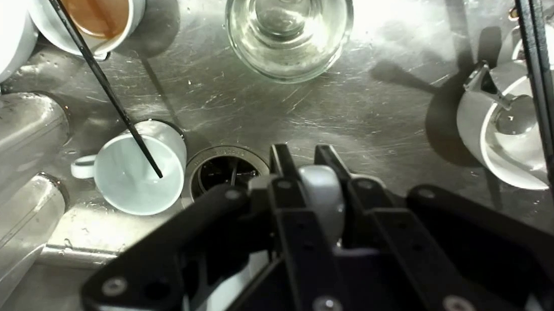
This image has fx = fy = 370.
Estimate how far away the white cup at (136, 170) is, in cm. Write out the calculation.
Real size ≈ 8.8 cm
Edge pixels: (116, 137), (160, 211)
Size in the image = sqrt((160 - 116)^2 + (211 - 137)^2) = 86 px
Depth = focal length * real size / size in the image = 370 * 8.8 / 86 = 37.9 cm
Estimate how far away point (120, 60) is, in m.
0.390
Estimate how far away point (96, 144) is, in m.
0.424
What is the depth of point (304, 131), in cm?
41.1
